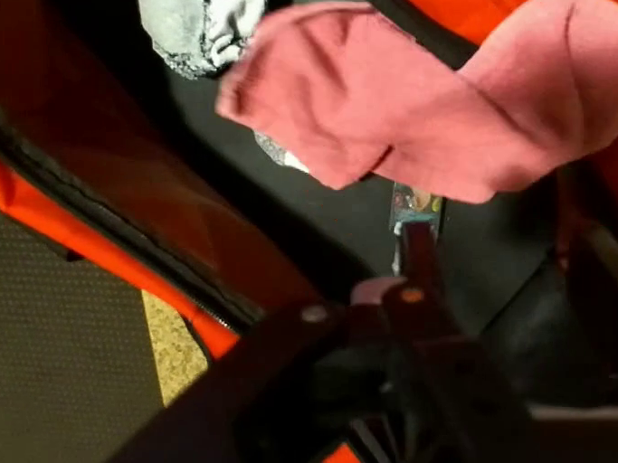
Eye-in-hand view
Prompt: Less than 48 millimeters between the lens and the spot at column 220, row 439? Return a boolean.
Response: False

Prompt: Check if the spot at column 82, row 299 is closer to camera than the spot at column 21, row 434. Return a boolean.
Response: True

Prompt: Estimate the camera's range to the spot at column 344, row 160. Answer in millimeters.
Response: 401

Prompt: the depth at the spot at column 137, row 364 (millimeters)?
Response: 1827

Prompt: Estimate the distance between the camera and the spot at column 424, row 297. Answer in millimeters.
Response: 126

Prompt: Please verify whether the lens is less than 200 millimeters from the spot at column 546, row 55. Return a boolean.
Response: False

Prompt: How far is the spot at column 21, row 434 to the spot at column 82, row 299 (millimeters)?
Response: 555

